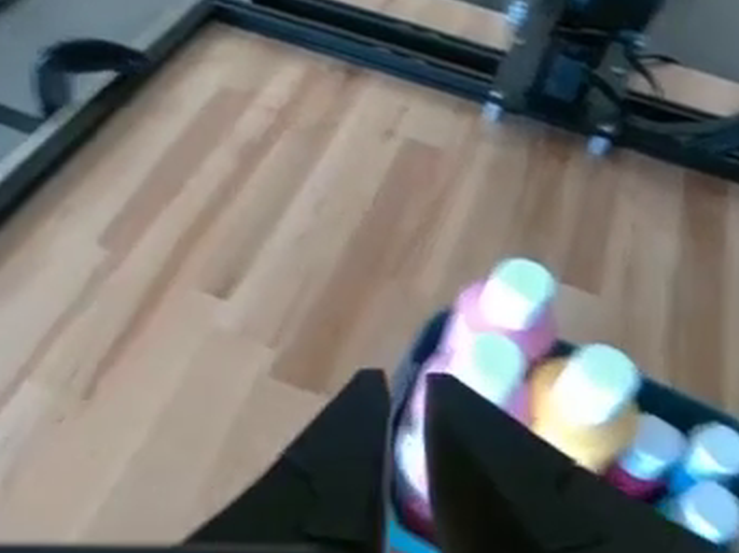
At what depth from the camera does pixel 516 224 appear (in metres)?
0.593

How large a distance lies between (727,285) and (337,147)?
1.140ft

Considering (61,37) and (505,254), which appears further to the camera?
(61,37)

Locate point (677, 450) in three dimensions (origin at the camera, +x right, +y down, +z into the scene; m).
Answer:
(0.154, 0.088, 0.353)

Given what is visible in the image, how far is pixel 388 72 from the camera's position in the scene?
71.3cm

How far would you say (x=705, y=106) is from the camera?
750 millimetres

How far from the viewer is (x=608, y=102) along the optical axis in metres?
0.674

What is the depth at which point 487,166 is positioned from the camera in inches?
25.11

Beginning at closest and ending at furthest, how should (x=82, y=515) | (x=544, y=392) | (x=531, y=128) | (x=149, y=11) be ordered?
(x=544, y=392) < (x=82, y=515) < (x=531, y=128) < (x=149, y=11)

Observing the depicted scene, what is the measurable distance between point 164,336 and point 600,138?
17.27 inches

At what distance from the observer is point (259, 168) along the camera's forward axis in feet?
1.950

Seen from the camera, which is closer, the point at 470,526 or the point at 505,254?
the point at 470,526

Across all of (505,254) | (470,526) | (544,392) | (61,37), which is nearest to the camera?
(470,526)

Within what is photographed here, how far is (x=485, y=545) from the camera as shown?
0.244 ft

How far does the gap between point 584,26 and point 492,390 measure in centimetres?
45.1

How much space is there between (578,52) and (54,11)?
2084 mm

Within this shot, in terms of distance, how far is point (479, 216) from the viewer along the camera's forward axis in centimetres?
59.5

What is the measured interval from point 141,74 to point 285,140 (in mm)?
151

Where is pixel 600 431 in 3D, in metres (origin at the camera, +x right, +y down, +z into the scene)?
(0.098, 0.066, 0.299)

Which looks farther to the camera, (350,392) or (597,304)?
(597,304)

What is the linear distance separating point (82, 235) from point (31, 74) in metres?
1.746

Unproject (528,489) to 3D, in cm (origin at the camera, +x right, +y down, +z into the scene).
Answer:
(1.6, 2.1, 6.8)

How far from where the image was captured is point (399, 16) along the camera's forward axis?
78.8 centimetres
